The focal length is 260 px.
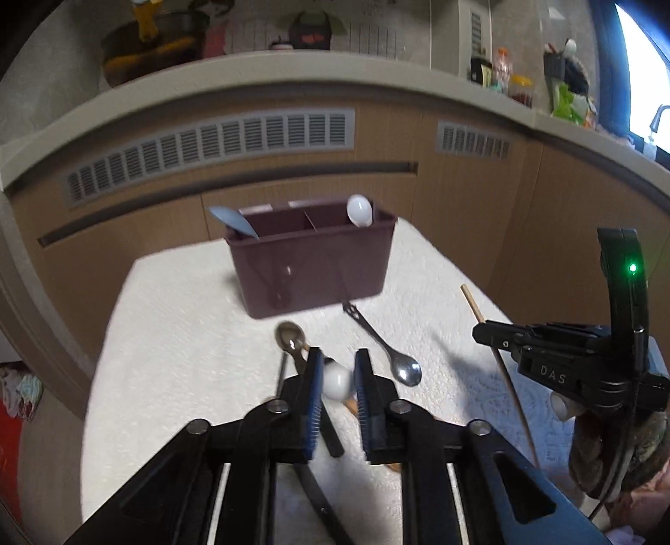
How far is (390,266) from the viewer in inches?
15.76

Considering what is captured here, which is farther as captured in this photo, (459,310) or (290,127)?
(290,127)

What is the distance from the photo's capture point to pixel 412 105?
0.438 m

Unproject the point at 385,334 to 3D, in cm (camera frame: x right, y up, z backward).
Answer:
(5.7, -7.0, -28.8)

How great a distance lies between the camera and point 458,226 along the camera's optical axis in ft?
2.142

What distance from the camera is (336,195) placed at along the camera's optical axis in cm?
50.6

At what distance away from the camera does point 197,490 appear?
0.040 meters

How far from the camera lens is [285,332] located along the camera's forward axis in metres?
0.285

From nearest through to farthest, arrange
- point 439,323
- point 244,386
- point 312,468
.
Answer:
point 312,468
point 244,386
point 439,323

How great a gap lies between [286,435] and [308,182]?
46.7 centimetres

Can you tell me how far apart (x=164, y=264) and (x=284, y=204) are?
259 mm

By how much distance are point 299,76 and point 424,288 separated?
38.6 centimetres

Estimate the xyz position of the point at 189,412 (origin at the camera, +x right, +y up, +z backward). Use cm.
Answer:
(-13.8, -13.0, -19.5)

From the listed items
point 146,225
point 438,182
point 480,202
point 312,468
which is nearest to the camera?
point 312,468

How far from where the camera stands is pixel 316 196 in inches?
19.50

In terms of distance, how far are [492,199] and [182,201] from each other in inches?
30.22

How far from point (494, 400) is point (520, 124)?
0.732 m

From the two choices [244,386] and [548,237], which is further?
[548,237]

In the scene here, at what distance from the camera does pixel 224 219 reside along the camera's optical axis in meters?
0.261

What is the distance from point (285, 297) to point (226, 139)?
0.980ft

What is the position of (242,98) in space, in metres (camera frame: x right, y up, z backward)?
(-0.153, 0.290, -0.350)

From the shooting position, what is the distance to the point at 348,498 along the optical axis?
0.144 m

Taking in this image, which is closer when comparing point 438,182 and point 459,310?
point 459,310
